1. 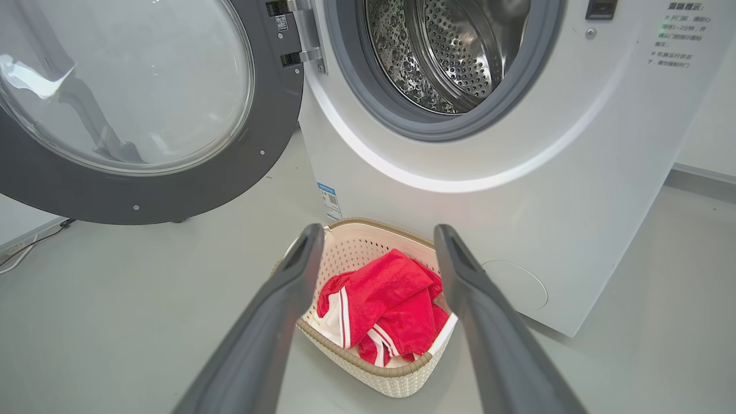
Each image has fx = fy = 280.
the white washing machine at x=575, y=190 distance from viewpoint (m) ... 0.316
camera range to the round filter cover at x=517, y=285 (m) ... 0.450
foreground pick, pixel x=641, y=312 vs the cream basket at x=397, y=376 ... cream basket at x=397, y=376
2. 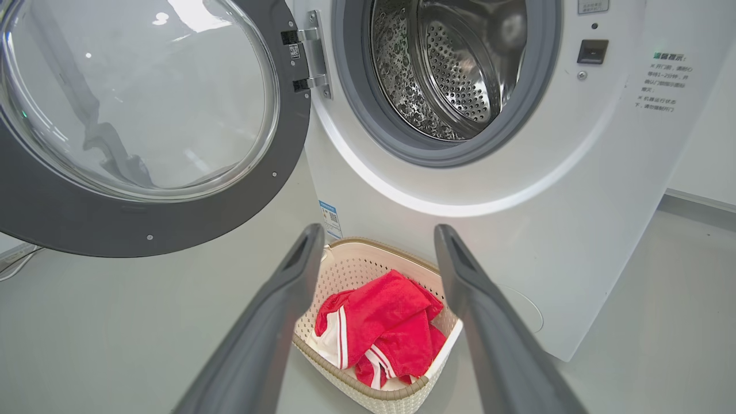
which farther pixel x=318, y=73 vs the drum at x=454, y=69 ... pixel x=318, y=73
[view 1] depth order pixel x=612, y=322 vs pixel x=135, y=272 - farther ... pixel x=135, y=272
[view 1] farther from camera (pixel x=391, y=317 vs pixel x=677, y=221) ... pixel x=677, y=221
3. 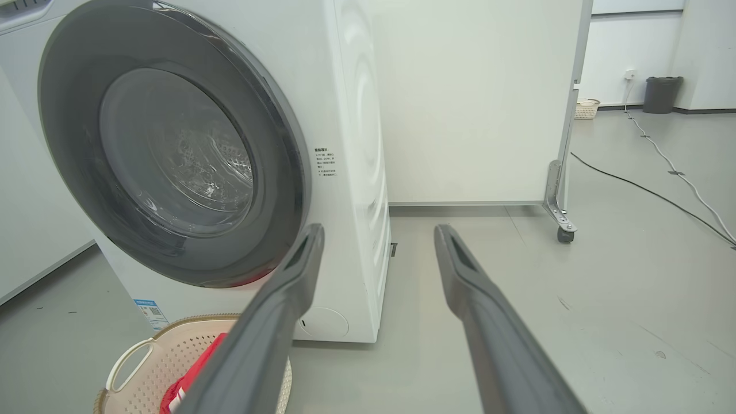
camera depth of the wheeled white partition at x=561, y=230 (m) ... 0.897
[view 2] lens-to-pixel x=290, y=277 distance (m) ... 0.091
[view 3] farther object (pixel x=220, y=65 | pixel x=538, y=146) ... pixel x=538, y=146
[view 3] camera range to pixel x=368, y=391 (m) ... 0.555
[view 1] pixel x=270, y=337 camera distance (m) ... 0.074
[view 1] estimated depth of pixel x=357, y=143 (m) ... 0.519
